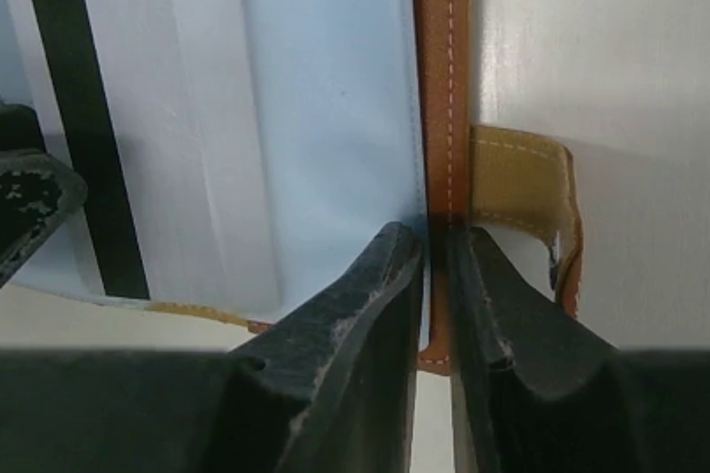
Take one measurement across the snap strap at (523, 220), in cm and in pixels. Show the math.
True size ≈ 2.3 cm
Opposite edges: (473, 220), (580, 220)
Apparent size = 580 − 473 = 107 px
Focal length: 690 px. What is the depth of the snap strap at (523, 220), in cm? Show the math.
Depth = focal length × true size ÷ apparent size = 690 × 2.3 ÷ 107 = 14.8 cm
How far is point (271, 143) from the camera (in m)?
0.15
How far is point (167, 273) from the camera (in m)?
0.17
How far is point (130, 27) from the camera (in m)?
0.15
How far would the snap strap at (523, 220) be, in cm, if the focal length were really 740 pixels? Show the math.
Depth = focal length × true size ÷ apparent size = 740 × 2.3 ÷ 107 = 15.9 cm
